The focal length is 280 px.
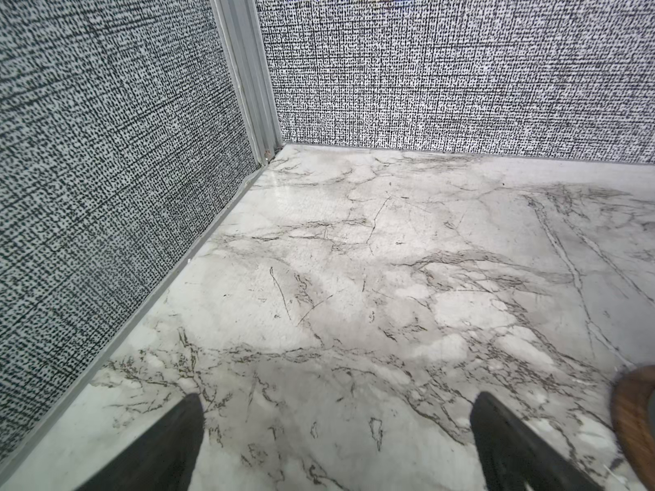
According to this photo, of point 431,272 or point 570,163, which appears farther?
point 570,163

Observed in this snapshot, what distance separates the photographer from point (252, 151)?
1.595 ft

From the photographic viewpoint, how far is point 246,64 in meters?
0.41

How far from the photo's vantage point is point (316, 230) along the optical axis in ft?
0.97

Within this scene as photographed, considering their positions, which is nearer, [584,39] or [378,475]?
[378,475]

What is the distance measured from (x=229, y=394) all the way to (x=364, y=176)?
0.28 meters

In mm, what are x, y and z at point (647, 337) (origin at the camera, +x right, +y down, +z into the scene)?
(224, 60, 184)

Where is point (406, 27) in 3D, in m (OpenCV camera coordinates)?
(0.102, -0.263, 0.357)

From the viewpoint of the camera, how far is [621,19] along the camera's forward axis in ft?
0.97

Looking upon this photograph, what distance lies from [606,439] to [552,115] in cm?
36.8

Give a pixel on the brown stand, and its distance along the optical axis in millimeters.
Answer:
[627, 416], 151 millimeters

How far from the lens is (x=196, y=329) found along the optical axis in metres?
0.23

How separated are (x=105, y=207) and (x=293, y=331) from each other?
220 mm

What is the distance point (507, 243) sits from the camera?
0.845 feet

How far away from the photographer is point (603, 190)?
29.6cm

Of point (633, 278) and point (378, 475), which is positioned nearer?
point (378, 475)

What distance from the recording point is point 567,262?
23.4 cm

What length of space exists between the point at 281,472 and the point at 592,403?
0.19 metres
